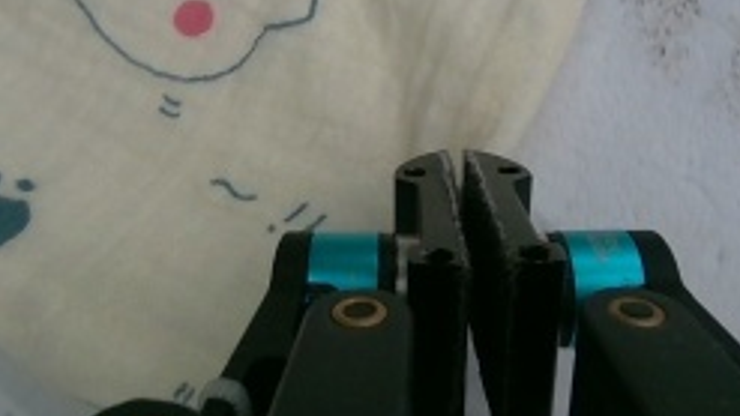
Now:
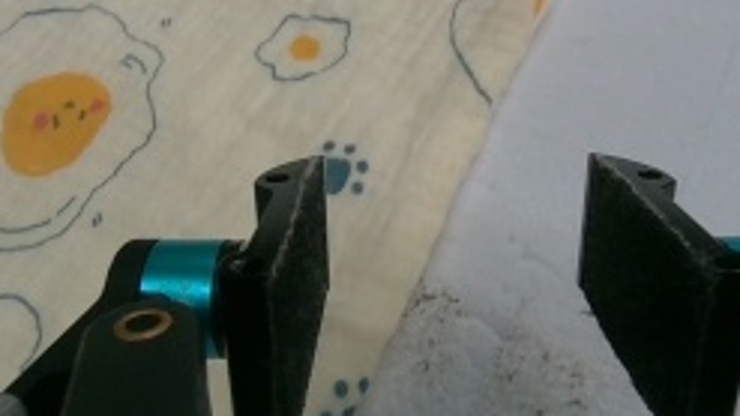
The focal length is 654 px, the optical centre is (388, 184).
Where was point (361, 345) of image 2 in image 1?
[595, 20]
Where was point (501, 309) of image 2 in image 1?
out of view
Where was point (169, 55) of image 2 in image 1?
out of view
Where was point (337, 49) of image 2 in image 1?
out of view
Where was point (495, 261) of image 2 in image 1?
out of view
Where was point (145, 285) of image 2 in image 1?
on the gripper
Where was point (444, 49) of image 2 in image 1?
out of view
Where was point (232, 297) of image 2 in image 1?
on the gripper
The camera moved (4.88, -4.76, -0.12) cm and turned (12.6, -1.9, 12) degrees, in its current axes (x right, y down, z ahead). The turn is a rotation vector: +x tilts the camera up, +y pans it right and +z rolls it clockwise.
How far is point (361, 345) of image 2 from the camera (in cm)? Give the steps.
Match in image 1: (595, 20)
Lens distortion: small
With the camera's turn undone = (595, 20) rotated by (-12.6, 1.9, -12) degrees = (588, 125)
Disparity in x = 588 - 361 = 227 px
Pixels from centre = 588 - 388 = 200 px
Depth = (focal length × move right - pixels from centre × move ahead) / disparity = (654 × 4.88 - 200 × (-0.12)) / 227 = (3191.52 - (-24)) / 227 = 3215.52 / 227 = 14.2 cm
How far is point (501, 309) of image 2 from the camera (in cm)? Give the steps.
Match in image 1: out of view, so can't triangulate
Depth by eye ≈ 14.2 cm
